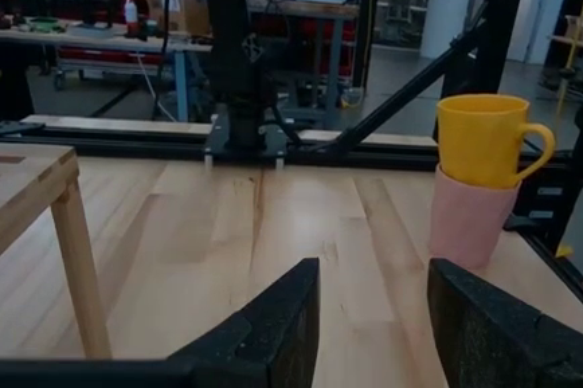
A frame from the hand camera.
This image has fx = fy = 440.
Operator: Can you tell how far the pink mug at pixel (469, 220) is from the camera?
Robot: The depth is 452 mm.
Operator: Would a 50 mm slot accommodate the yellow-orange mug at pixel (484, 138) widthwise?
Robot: No.
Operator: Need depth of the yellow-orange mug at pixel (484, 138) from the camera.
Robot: I'd estimate 415 mm.
